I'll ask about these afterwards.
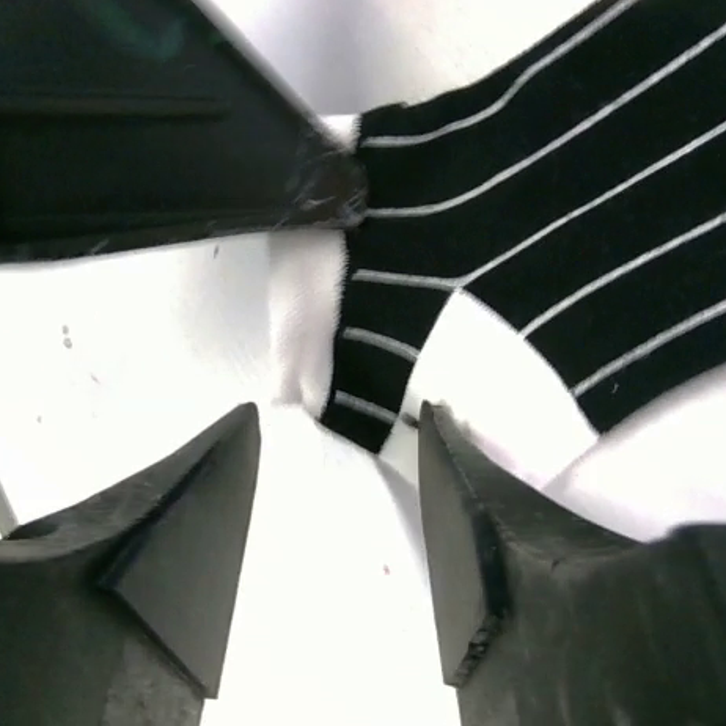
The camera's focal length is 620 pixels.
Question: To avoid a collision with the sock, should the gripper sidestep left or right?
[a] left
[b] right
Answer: a

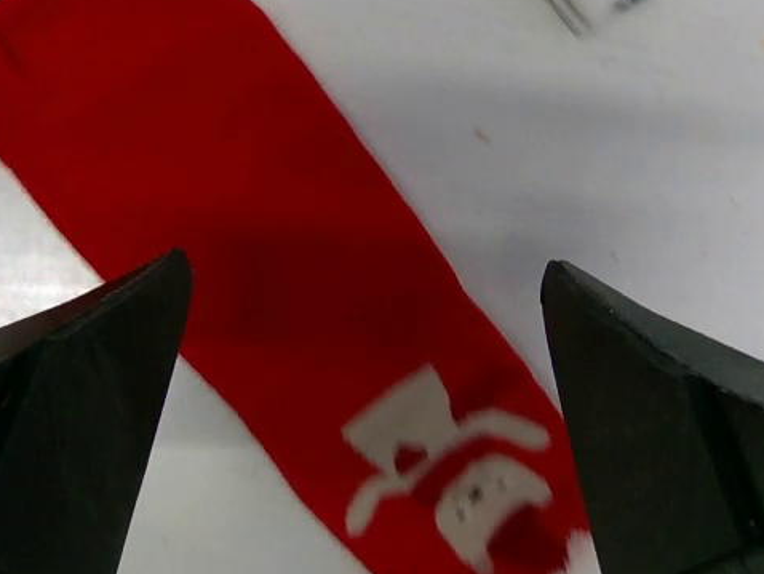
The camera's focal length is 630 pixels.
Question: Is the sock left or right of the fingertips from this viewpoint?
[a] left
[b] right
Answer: a

